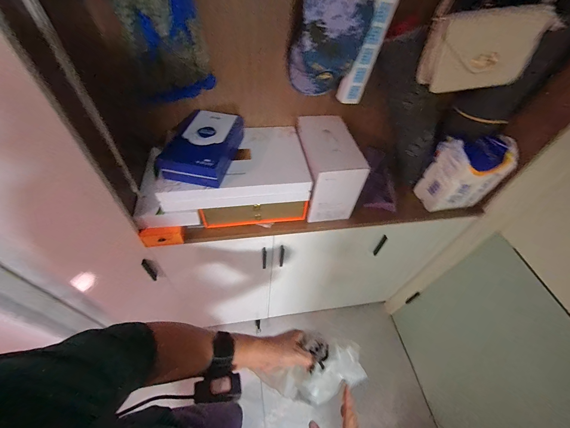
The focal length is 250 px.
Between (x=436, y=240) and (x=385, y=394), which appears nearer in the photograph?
(x=436, y=240)

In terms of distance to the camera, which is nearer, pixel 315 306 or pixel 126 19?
pixel 126 19

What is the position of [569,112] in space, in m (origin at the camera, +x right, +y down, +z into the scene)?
(0.686, -0.244, 0.609)

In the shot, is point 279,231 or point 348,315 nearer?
point 279,231

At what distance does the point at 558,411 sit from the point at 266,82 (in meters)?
1.294

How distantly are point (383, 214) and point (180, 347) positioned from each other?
630 mm

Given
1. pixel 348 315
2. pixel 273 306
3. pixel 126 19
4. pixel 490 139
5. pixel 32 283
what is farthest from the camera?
pixel 348 315

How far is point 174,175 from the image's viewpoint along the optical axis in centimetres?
58.0

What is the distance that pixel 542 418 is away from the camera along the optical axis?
2.632 feet

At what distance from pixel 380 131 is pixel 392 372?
3.907 ft

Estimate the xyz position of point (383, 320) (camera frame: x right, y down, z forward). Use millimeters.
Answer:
(571, 612, 1454)

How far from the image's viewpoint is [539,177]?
2.275ft

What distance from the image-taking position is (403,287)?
125.1 cm

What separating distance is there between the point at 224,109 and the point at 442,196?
2.245 feet

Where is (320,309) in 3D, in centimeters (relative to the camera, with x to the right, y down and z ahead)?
(18.9, 50.4, 133.6)

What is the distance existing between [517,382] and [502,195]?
0.704 m

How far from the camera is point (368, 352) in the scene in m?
1.427

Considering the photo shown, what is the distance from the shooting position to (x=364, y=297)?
138.8 centimetres

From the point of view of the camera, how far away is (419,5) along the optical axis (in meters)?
0.588

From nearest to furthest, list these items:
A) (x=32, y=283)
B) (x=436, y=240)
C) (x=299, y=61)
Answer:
(x=299, y=61), (x=32, y=283), (x=436, y=240)

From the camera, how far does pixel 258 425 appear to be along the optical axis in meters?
1.125

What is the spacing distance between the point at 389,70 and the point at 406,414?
1412mm

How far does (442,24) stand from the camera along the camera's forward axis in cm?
51.1
